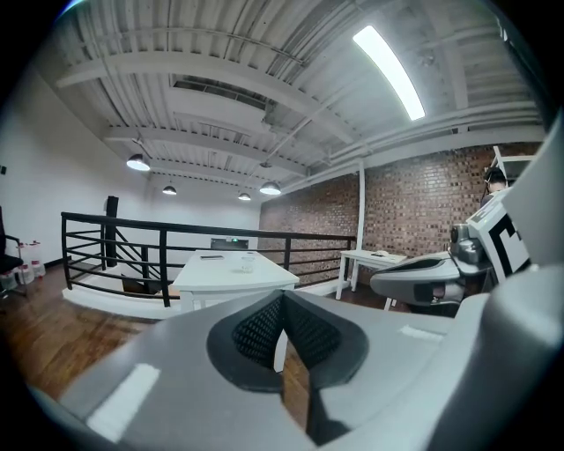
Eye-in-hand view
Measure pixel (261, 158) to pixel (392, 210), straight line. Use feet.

About 10.2 feet.

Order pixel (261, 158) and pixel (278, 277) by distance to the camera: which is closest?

Pixel (278, 277).

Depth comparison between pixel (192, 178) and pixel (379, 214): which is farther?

Pixel (192, 178).

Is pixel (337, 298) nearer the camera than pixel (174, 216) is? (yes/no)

Yes.

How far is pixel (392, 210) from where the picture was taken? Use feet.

About 6.3 feet.

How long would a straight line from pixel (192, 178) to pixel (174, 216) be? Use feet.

About 6.1 feet.

